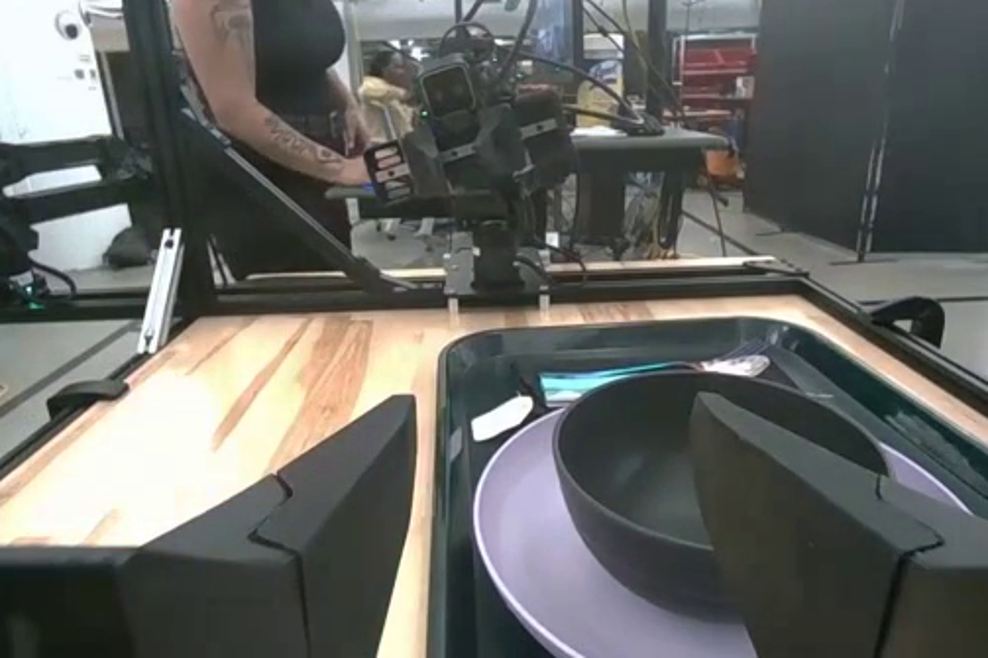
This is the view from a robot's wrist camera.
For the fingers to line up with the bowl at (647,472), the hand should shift 7.6 centimetres to the right.
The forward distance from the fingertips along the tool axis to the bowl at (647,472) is 20.9 centimetres.
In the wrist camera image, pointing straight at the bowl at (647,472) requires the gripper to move down.
